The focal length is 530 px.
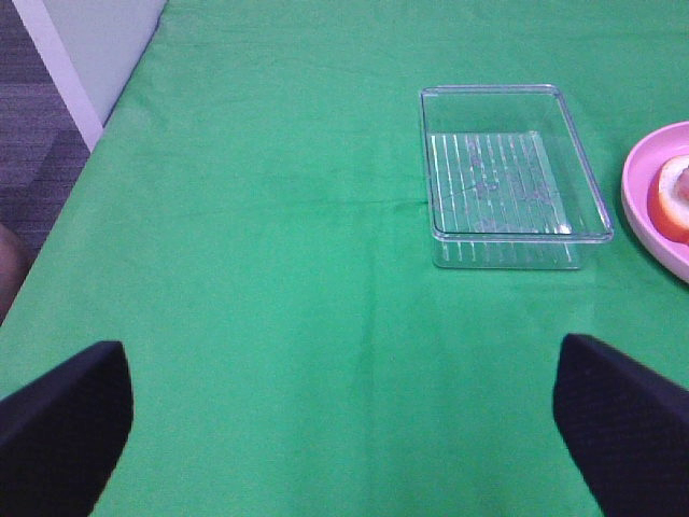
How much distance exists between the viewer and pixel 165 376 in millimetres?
385

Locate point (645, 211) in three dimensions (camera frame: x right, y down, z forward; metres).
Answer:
(0.263, -0.020, 0.465)

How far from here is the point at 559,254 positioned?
0.428m

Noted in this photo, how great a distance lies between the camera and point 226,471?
0.344 m

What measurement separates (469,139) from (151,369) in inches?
14.33

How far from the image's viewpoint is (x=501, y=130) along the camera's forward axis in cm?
54.5

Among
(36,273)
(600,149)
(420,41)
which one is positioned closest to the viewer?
(36,273)

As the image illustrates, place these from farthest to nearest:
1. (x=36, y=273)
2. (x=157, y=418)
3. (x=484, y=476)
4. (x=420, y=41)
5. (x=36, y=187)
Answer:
(x=36, y=187)
(x=420, y=41)
(x=36, y=273)
(x=157, y=418)
(x=484, y=476)

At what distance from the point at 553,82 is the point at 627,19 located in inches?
7.03

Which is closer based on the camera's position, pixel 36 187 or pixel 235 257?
pixel 235 257

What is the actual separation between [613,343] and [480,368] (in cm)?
10.1

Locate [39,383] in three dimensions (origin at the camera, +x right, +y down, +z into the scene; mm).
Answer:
(-54, 26, 95)

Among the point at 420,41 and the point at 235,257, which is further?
the point at 420,41

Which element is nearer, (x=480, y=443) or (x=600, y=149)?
(x=480, y=443)

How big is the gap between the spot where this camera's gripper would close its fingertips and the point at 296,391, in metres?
0.269

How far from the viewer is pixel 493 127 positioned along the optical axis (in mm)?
543

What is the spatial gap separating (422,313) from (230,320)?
0.149 metres

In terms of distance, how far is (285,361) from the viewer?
1.279 ft

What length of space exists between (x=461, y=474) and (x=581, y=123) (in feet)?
1.252

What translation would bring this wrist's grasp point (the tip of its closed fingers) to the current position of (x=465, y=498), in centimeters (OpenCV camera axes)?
(7.6, 13.1, 21.0)

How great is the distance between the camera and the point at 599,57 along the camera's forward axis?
2.056 feet

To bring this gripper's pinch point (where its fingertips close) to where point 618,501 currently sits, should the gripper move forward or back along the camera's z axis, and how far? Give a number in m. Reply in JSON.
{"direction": "back", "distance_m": 0.022}

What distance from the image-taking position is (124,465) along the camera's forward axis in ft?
1.140

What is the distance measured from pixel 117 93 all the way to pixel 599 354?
0.609 meters

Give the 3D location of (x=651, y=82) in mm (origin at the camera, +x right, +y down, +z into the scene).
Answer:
(342, -169, 594)

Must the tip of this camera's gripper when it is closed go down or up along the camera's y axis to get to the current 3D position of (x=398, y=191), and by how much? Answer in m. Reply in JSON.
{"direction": "up", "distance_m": 0.072}

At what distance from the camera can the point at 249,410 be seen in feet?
1.207
